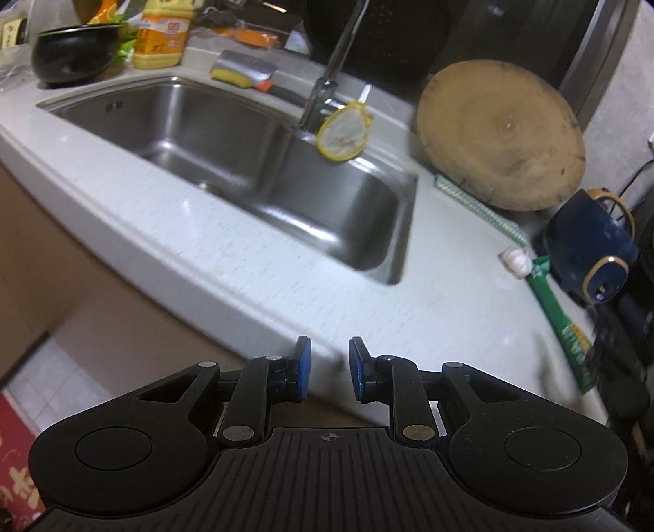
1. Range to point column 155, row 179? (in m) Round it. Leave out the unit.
0.26
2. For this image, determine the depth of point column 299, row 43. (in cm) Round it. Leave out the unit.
59
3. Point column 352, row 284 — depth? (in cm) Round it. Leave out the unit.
26
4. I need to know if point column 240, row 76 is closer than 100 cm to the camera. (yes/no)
yes
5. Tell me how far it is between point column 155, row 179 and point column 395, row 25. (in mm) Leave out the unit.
568
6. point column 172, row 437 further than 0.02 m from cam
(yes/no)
yes
